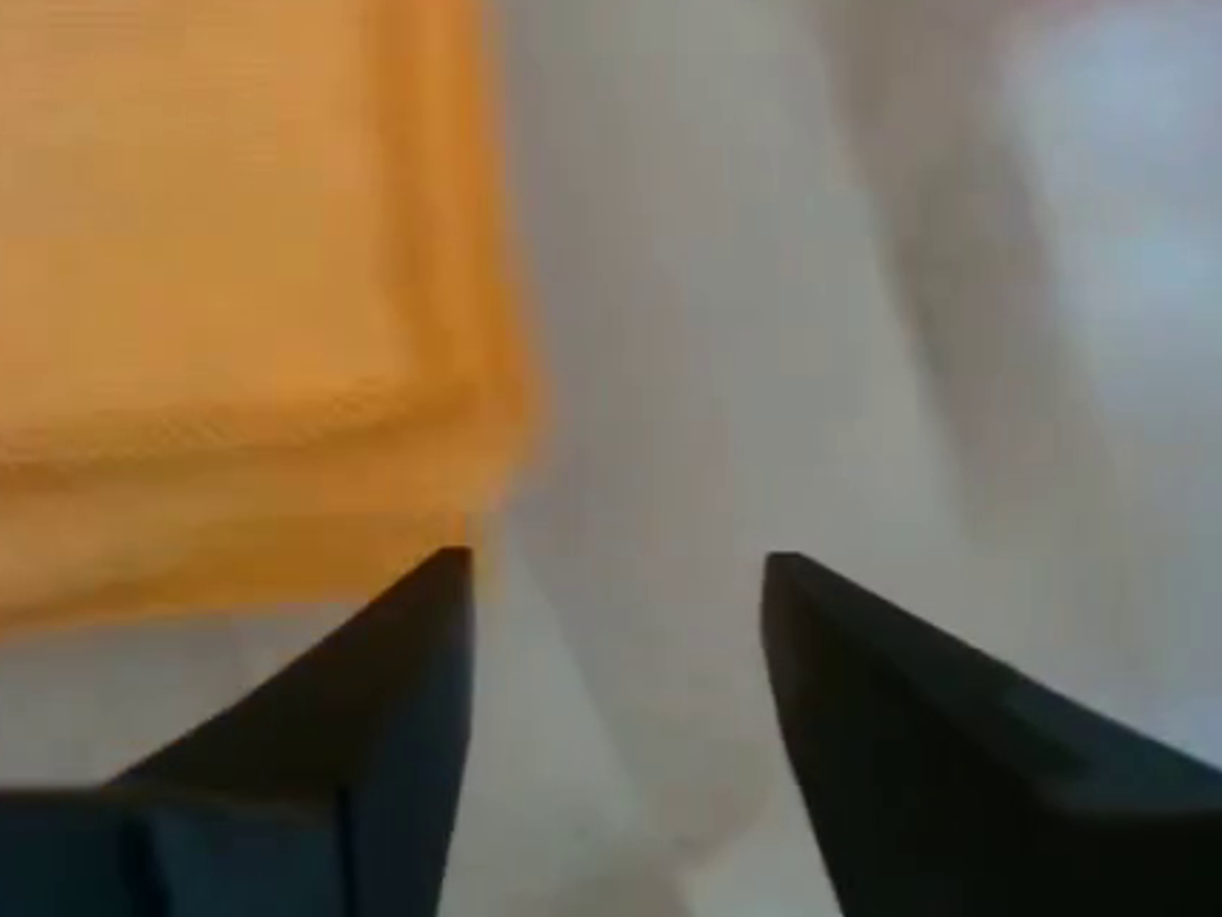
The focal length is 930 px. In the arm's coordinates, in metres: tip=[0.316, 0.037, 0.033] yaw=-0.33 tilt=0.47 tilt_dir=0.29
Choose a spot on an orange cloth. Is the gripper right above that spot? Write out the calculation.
Orange cloth: at (84, 364)
Spot straight below the gripper: (503, 514)
Gap right in the picture: about -0.062 m
Gap up in the picture: about 0.025 m
Picture right, in the arm's axes = (cos(yaw), sin(yaw)) = (cos(-0.33), sin(-0.33)) = (0.946, -0.324)
Picture up, in the arm's axes = (-sin(yaw), cos(yaw)) = (0.324, 0.946)
Move = gap right * picture right + gap up * picture up = -0.062 * (0.946, -0.324) + 0.025 * (0.324, 0.946) = (-0.051, 0.044) m
Goal = tip + move = (0.316, 0.037) + (-0.051, 0.044) = (0.265, 0.081) m
Length of the move = sqrt((-0.051)^2 + 0.044^2) = 0.067 m
Lined up (within 0.02 m)? 0.067 >= 0.02, so no
